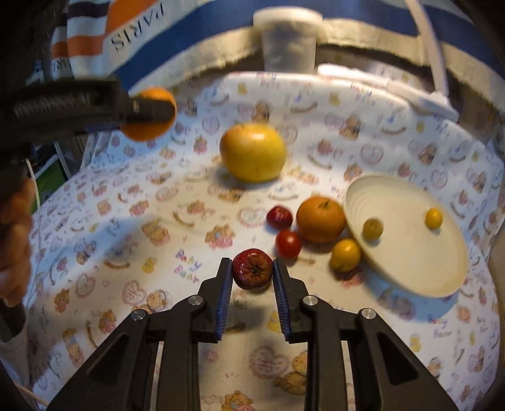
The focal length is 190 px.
Operator: If someone blew on the yellow fruit @ <346, 254> from the side facing the middle of the photo, which way would it drift in the image, left or right?
Robot: right
Operator: With a single light equally far from each, which of the yellow fruit @ <346, 254> or the yellow apple would shade a tinier patch of the surface behind it?
Robot: the yellow fruit
Operator: After a left-right flip of the picture, where would the yellow fruit @ <346, 254> sit relative to the small dark red fruit @ <252, 269>: right or left?
Robot: left
Operator: Would making a life-size cutout of the yellow fruit @ <346, 254> as large as the yellow apple really is require scaling it down?
Robot: no
Operator: If y increases upward from the bottom of the image, is the y of the yellow apple minus the y of the small dark red fruit @ <252, 269> negative or positive?
Robot: positive
Operator: When rendering a z-buffer whose values increase with distance from the camera, which has the larger value, the yellow apple or the yellow fruit @ <346, 254>?
Robot: the yellow apple
